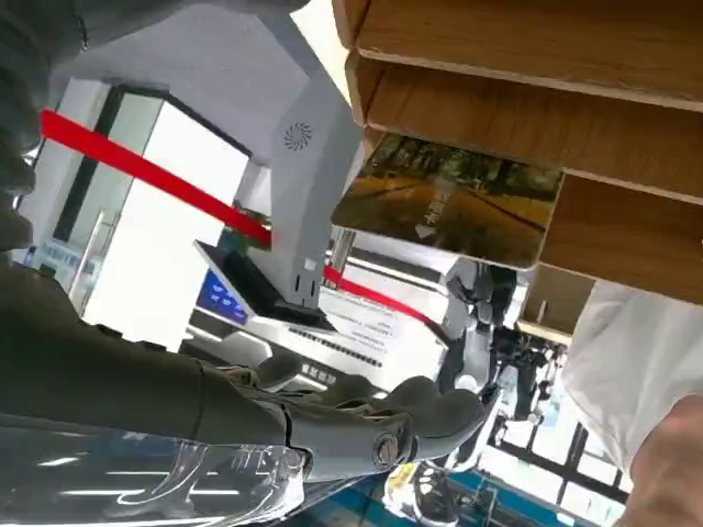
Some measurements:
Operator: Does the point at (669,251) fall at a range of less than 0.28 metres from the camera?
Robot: Yes
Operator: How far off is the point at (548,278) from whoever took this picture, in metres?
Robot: 2.45 metres
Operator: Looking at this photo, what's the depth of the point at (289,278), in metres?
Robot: 1.36 metres
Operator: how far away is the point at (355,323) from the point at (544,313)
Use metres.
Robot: 5.44 metres
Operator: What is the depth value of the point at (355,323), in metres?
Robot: 7.73 metres
